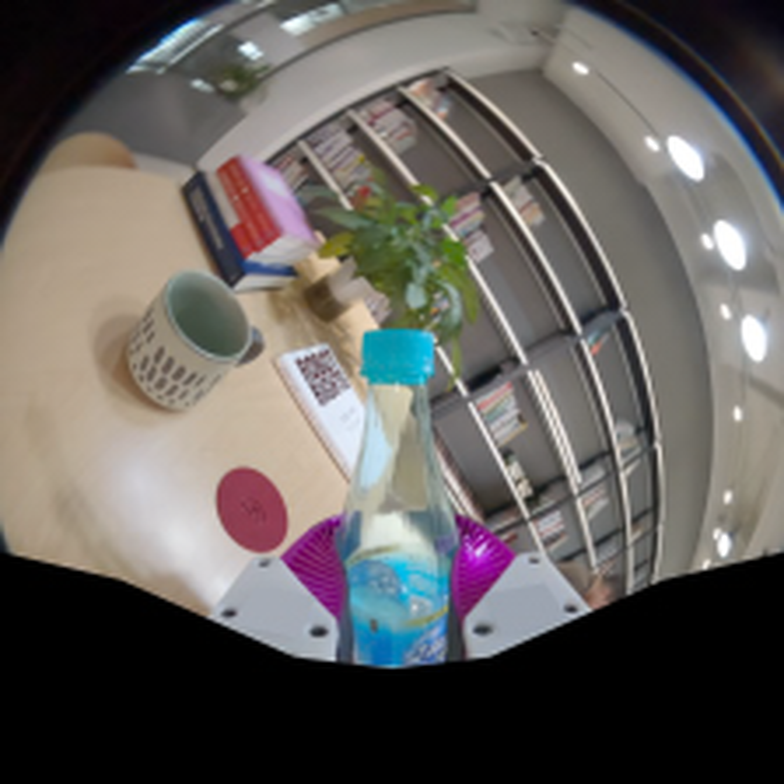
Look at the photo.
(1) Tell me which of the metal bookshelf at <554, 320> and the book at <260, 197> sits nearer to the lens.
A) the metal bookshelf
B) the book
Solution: B
